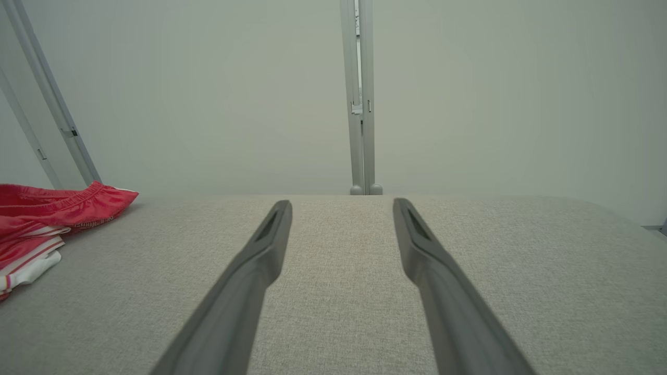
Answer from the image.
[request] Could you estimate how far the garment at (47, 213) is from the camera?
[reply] 0.388 meters.
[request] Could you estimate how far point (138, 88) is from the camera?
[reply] 0.745 meters.
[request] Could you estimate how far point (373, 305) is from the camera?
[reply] 0.256 meters.
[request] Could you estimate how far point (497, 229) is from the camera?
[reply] 0.354 meters.
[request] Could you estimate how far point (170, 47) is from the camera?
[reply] 0.678 meters.
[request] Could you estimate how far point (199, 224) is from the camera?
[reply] 0.430 meters.
